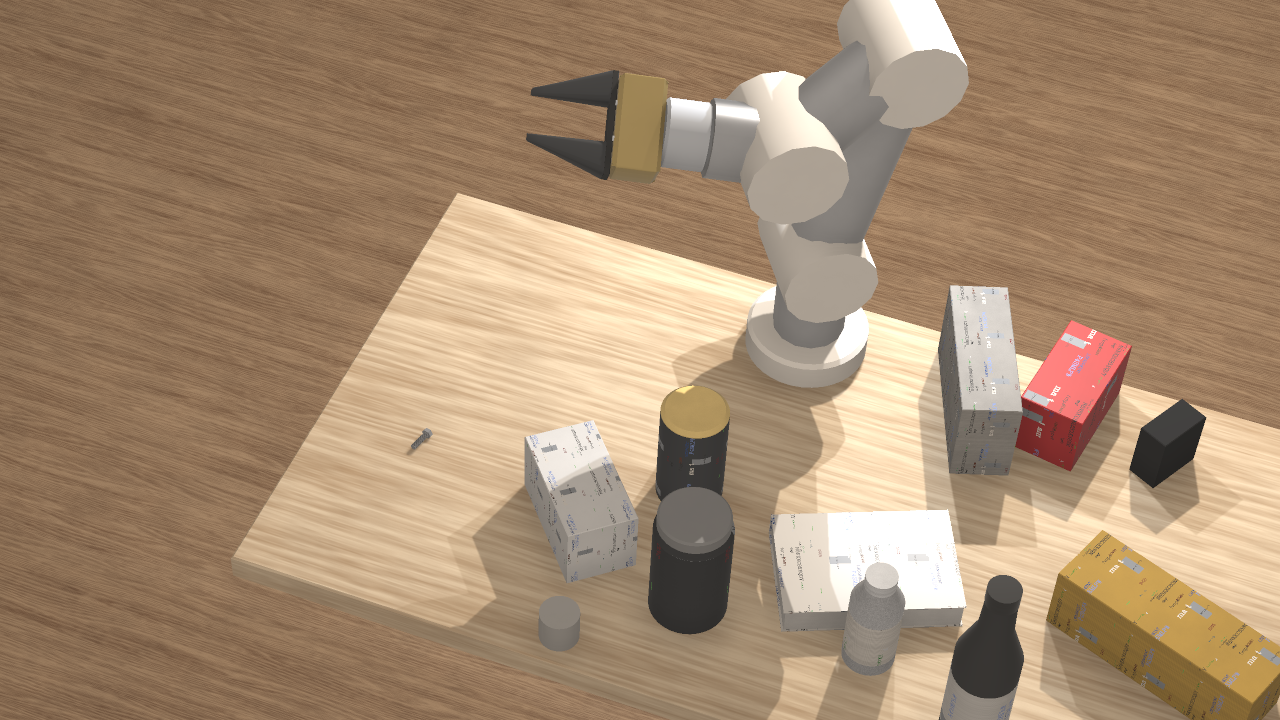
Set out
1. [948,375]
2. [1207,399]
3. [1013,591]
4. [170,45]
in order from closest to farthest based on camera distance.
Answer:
[1013,591] → [948,375] → [1207,399] → [170,45]

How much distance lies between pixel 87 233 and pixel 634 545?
150.4 cm

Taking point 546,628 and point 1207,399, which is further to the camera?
point 1207,399

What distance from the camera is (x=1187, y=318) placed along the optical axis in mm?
3508

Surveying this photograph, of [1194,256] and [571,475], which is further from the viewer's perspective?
[1194,256]

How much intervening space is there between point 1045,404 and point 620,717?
0.841m

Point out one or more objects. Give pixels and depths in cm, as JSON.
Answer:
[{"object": "can", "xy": [692, 440], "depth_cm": 229.7}, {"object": "cylinder", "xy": [559, 623], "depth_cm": 224.7}]

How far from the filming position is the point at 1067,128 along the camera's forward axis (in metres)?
3.773

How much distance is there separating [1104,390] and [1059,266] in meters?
1.174

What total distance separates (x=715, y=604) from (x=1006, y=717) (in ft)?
0.946

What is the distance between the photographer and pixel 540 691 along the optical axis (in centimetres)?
303.3

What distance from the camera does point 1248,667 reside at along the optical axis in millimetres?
2194

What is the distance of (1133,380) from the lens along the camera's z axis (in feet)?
11.230

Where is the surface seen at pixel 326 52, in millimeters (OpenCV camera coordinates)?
(-489, -480, 3829)

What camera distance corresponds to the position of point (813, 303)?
7.929ft

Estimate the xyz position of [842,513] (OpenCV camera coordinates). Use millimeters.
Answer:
(194, 147, 2354)

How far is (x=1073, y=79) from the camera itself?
12.636ft

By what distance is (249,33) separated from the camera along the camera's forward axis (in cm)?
385.3
